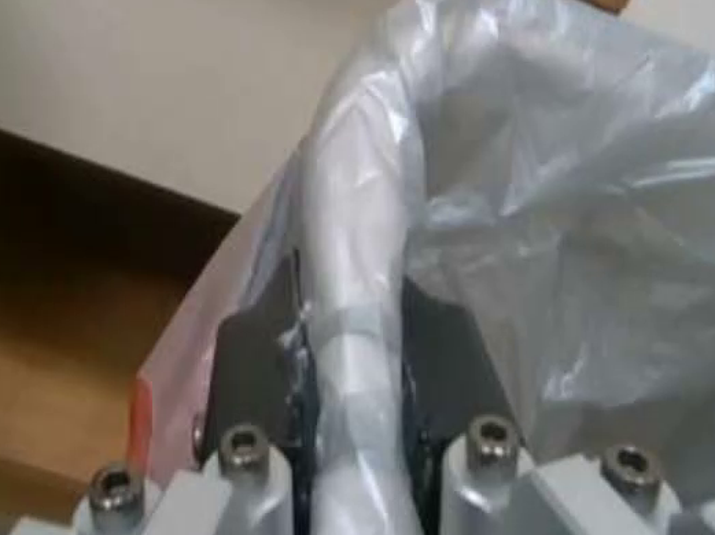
Question: Camera distance of point (459, 62)? No need to be exact.
Answer: 156 mm.

Question: Camera distance of point (563, 291)? No need to be exact.
Answer: 195 mm.

Question: Camera distance of point (224, 170)? No need to be exact.
Answer: 378 mm.

